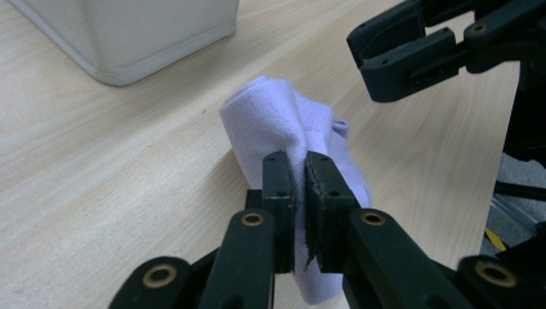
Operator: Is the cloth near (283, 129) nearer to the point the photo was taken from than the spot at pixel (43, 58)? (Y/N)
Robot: Y.
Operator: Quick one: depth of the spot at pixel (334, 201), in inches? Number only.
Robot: 2.9
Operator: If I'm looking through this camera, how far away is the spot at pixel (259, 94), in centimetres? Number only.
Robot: 8.6
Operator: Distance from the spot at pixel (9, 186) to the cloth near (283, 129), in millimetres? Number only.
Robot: 120
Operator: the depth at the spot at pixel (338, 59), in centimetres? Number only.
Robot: 23.4
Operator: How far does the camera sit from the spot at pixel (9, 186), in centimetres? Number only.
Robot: 11.8
